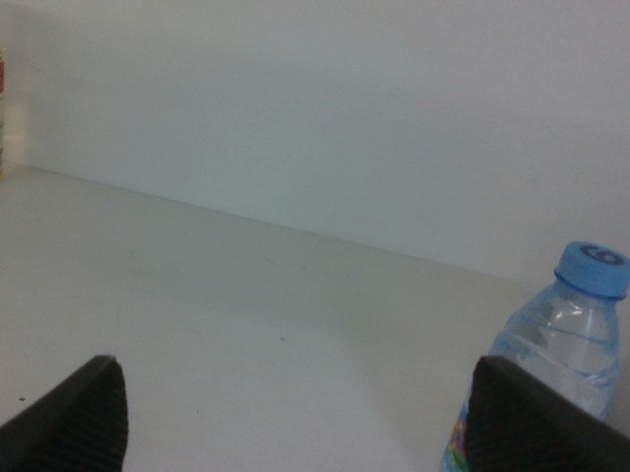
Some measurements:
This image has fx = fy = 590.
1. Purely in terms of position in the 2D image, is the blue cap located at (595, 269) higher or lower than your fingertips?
higher
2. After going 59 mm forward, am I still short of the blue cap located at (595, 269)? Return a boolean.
true
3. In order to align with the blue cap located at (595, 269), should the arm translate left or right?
right
